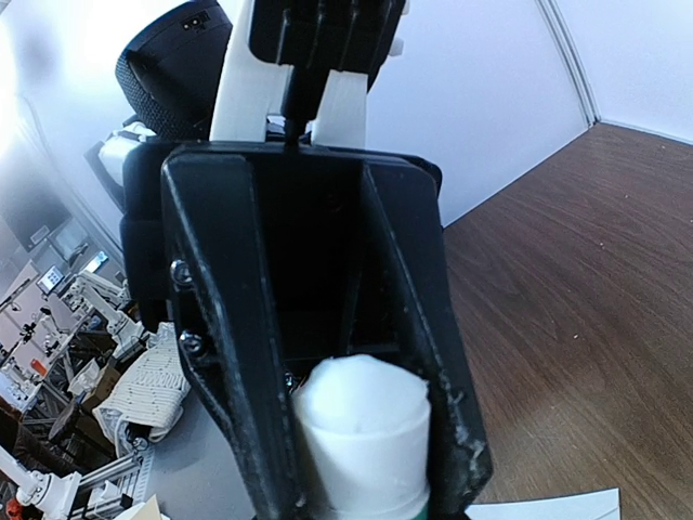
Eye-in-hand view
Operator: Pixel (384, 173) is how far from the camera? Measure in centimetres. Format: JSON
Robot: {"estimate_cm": 8.9}
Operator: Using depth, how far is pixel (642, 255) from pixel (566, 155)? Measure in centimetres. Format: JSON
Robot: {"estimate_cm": 33.0}
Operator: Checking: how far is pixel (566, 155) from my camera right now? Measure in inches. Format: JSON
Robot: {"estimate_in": 24.3}
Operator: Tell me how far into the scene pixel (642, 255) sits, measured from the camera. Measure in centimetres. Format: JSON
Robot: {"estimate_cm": 35.8}
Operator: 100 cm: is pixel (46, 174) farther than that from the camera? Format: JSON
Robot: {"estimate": false}
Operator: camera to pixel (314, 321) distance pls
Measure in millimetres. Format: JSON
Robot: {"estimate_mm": 111}
